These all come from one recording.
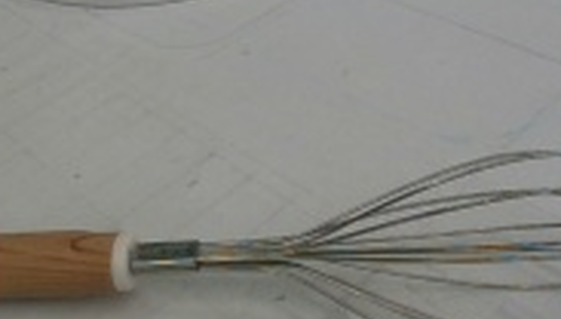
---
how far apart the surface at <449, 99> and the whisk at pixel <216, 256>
0.118 m
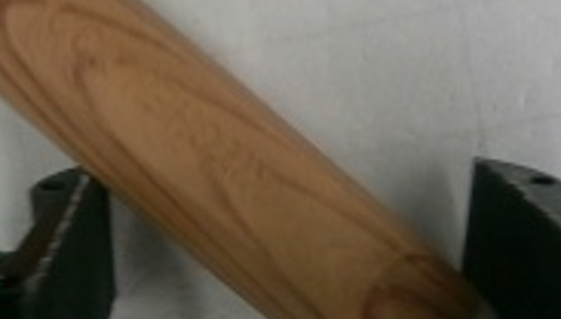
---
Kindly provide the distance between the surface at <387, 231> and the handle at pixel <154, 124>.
0.035 m
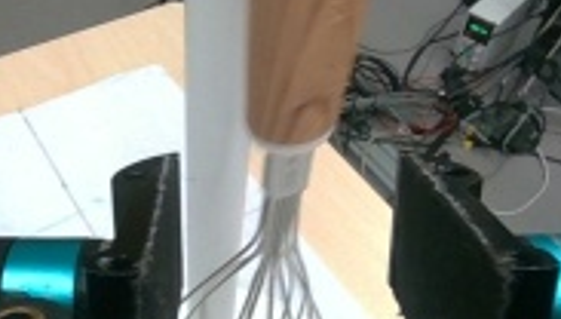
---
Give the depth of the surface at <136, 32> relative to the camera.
0.666 m
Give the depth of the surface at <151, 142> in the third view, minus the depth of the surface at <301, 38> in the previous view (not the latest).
0.439 m
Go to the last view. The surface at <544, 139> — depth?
1.539 m
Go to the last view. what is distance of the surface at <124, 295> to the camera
0.072 m
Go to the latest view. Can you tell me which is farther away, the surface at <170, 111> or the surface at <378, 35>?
the surface at <378, 35>
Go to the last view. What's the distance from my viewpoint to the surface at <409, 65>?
1.678 m
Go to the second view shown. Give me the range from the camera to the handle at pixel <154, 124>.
0.091 m
